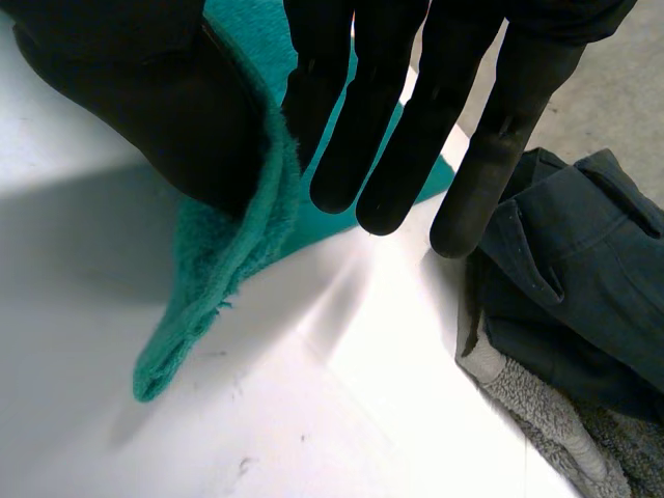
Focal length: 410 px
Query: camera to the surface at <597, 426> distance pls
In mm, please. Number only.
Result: 250
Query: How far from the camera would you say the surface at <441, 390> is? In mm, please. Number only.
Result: 207
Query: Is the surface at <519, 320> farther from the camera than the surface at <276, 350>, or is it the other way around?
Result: surface at <519, 320>
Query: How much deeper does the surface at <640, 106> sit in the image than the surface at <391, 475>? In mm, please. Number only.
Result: 364
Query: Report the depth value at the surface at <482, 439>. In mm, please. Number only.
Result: 209
